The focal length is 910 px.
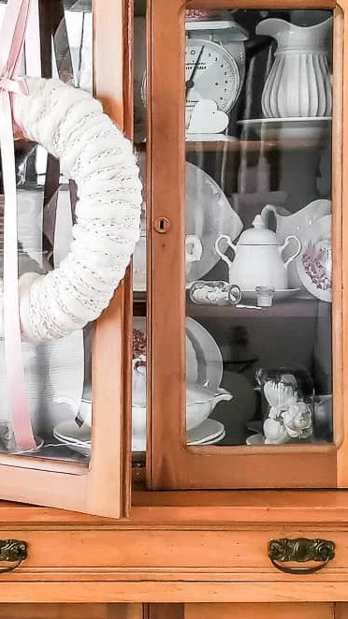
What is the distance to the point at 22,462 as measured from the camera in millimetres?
1425

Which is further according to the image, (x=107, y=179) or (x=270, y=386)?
(x=270, y=386)

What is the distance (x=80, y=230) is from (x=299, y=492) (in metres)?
0.57

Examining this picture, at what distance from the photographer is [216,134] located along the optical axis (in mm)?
1512

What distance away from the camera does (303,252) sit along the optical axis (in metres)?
1.54

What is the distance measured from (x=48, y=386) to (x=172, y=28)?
0.61 metres

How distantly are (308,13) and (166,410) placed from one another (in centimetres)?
69

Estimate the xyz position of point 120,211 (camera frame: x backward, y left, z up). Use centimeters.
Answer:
(-130, 8, 14)

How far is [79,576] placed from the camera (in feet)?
4.70

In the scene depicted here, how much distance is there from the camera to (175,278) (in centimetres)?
148

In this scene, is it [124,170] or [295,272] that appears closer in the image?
[124,170]

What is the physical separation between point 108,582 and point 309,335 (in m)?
0.51

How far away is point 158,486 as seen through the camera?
1.50 m

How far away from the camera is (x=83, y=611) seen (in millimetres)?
1490

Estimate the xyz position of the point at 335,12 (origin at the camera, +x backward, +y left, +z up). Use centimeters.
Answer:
(-147, -26, 48)

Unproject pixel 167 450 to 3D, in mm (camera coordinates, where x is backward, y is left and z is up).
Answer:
(-1493, 10, -230)

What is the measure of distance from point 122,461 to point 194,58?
26.0 inches

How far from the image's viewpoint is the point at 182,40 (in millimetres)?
1459

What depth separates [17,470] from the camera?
142cm

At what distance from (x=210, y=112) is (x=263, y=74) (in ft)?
0.37
